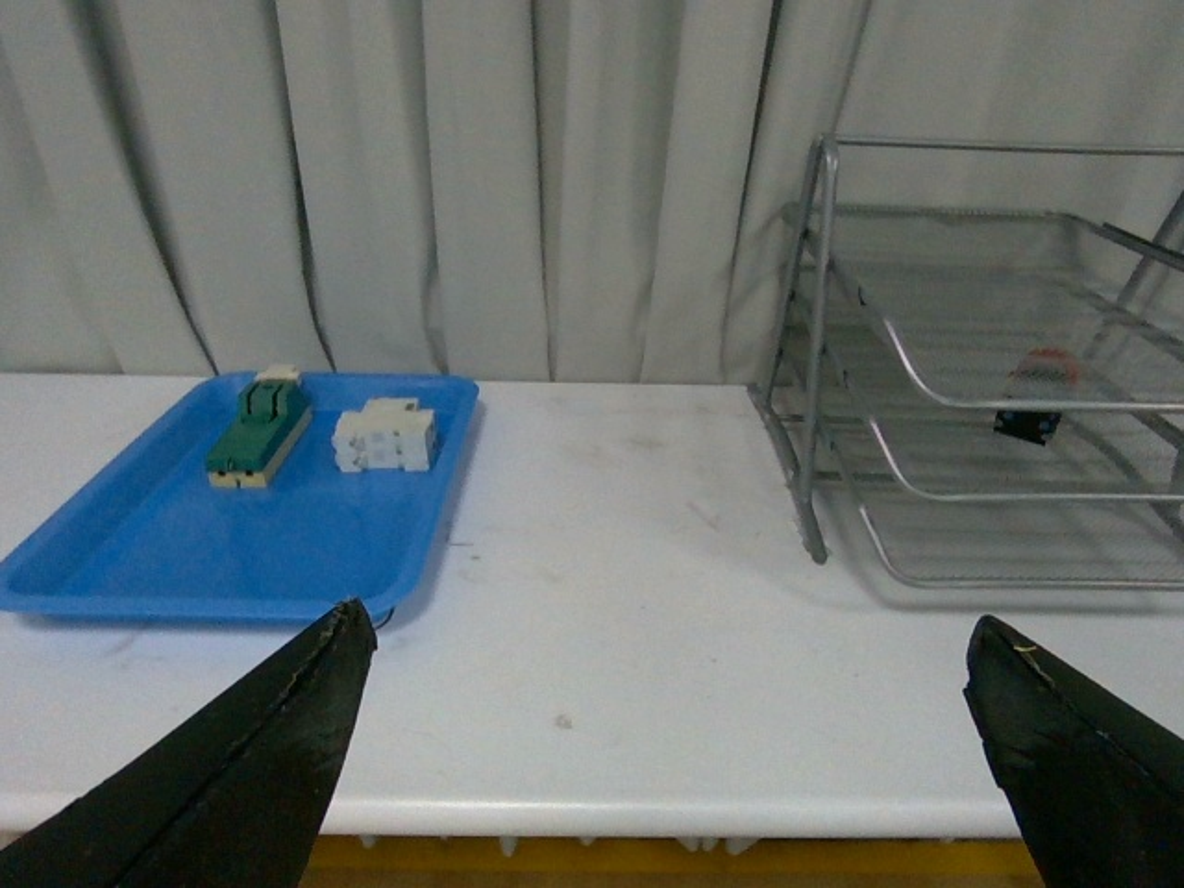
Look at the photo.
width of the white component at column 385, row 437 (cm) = 8.2
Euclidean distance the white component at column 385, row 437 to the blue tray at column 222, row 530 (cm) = 13.9
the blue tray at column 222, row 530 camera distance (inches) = 21.4
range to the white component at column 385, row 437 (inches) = 23.7
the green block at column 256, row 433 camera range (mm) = 607
